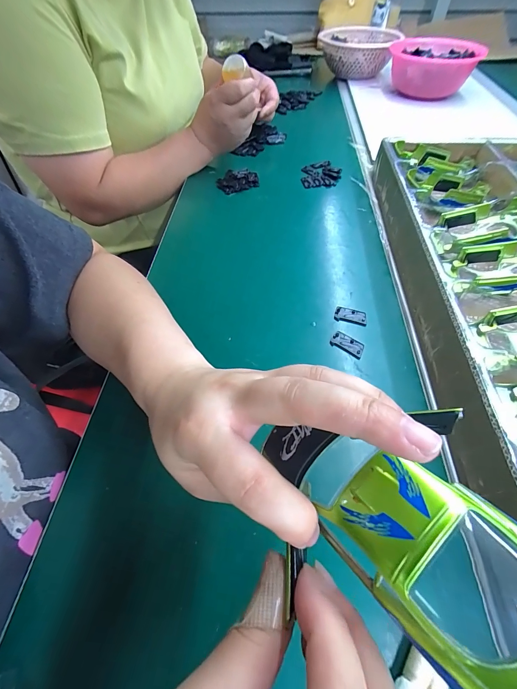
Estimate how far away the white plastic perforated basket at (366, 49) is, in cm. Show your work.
Edges: (317, 36), (404, 36)
True size: about 22.3 cm
Size in pixels = 404 - 317 = 87 px
Focal length: about 300 px
Depth = focal length * true size / size in pixels = 300 * 22.3 / 87 = 76.9 cm
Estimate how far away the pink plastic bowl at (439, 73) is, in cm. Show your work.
Edges: (390, 50), (488, 50)
True size: about 21.3 cm
Size in pixels = 488 - 390 = 98 px
Depth = focal length * true size / size in pixels = 300 * 21.3 / 98 = 65.2 cm
